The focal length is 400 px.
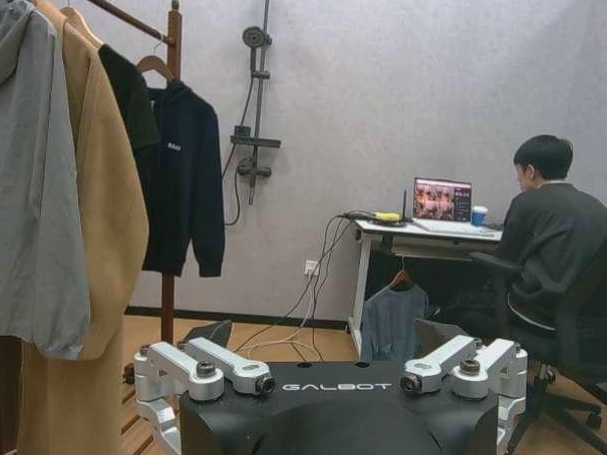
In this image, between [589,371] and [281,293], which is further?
[281,293]

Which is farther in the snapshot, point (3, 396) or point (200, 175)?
point (200, 175)

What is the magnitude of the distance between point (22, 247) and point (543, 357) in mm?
1605

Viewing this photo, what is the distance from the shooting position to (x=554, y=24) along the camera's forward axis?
7.408 feet

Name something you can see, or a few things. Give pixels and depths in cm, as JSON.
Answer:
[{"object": "garment", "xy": [187, 182], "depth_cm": 140.7}, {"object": "rack post", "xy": [173, 51], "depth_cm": 143.1}]

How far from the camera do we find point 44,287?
2.345 ft

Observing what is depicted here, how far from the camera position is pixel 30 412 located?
954mm

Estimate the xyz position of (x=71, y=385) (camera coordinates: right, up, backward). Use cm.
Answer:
(-51.1, -34.9, -85.7)

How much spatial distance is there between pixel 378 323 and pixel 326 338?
1.927 feet

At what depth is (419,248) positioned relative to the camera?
1952mm

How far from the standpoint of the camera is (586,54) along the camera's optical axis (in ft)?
7.33

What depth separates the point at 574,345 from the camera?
4.280 feet

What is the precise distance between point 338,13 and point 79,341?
2117 mm

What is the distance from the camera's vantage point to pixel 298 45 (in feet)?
7.27

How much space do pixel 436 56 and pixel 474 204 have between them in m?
0.89

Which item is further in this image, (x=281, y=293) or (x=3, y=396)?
(x=281, y=293)

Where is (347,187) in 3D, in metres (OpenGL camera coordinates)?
(0.261, 0.235, -2.355)

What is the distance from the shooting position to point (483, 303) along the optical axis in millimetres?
1753
